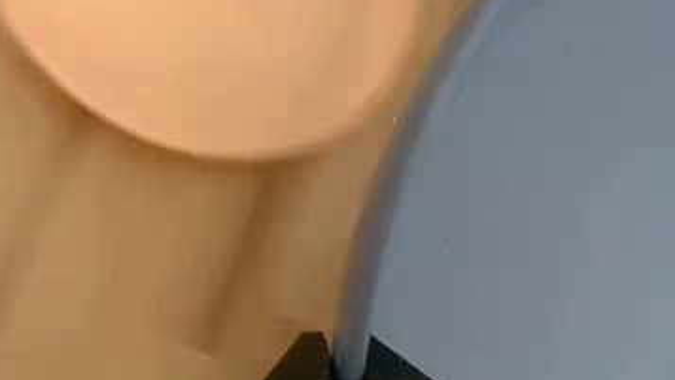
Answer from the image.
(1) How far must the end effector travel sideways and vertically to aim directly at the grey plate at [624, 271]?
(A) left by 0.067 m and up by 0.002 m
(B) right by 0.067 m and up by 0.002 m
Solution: (B)
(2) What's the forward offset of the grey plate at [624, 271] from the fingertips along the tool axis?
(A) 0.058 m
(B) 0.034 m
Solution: (B)
